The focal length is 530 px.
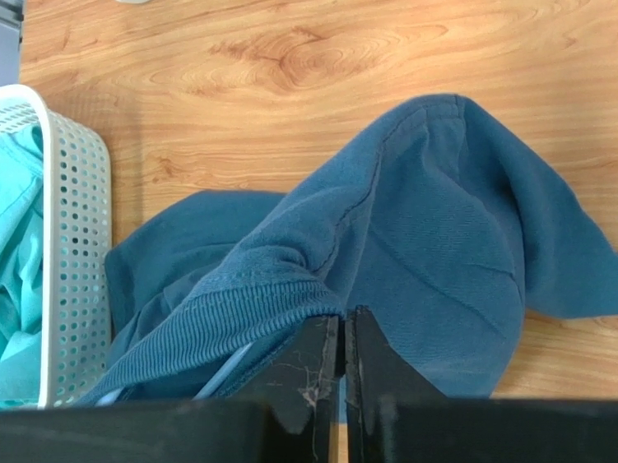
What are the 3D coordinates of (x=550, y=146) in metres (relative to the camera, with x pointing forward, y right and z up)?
(0.334, 0.156, 0.055)

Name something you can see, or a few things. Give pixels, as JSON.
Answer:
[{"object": "t-shirt", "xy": [423, 231]}, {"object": "hanger", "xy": [225, 370]}]

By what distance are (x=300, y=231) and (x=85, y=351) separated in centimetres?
44.2

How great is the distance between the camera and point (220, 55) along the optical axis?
508 millimetres

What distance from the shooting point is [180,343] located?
0.134 meters

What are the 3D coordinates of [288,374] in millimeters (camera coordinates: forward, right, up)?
(91, -3, -25)

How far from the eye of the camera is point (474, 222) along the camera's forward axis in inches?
8.33

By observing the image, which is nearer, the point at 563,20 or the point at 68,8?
the point at 563,20

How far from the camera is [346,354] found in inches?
4.28

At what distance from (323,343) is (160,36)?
0.525 meters

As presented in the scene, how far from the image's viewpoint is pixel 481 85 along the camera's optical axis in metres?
0.363

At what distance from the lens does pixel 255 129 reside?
1.559ft

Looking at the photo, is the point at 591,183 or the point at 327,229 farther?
the point at 591,183

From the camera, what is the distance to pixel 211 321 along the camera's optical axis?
0.438ft

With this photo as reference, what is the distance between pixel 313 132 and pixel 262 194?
0.068 m

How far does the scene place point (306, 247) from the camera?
14.4cm

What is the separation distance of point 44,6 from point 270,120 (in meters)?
0.407

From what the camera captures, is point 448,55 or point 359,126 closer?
point 448,55
